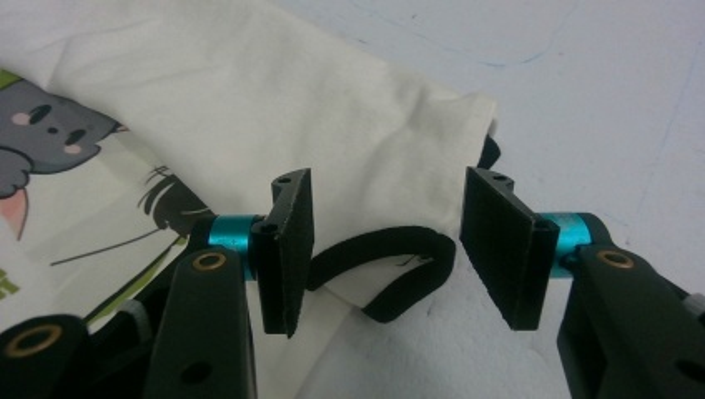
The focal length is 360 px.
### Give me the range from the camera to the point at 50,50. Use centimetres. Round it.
18 cm

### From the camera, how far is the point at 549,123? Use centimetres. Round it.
18 cm

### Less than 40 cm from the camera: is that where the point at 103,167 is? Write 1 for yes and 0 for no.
1

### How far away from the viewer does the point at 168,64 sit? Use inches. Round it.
7 in

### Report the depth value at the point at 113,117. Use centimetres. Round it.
17 cm

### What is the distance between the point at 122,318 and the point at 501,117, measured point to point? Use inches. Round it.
7 in

